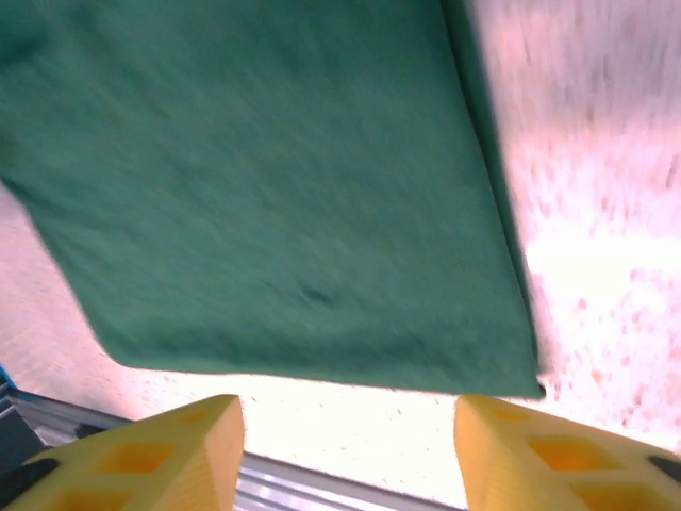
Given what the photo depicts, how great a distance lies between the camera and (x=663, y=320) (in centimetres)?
14.4

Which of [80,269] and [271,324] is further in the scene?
[80,269]

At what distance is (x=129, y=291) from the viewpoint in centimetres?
29.9

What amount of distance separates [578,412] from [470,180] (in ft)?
0.373

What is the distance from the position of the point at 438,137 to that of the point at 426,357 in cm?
10.1

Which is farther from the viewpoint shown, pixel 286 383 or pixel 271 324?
pixel 286 383

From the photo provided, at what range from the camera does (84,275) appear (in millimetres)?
311

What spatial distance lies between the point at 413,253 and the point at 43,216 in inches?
10.69

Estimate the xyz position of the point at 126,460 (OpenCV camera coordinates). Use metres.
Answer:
(-0.037, 0.035, 0.071)

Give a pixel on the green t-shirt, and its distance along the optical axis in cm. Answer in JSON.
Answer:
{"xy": [278, 181], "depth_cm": 19.3}

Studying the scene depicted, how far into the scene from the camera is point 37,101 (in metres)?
0.245

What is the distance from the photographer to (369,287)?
0.631ft

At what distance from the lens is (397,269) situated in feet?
0.593

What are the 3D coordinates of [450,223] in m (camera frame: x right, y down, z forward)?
(0.041, -0.014, 0.159)

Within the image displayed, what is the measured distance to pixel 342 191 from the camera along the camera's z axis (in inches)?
6.97

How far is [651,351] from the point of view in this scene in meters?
0.151

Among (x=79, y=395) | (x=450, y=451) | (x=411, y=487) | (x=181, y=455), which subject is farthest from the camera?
(x=79, y=395)

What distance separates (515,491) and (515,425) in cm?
1.4
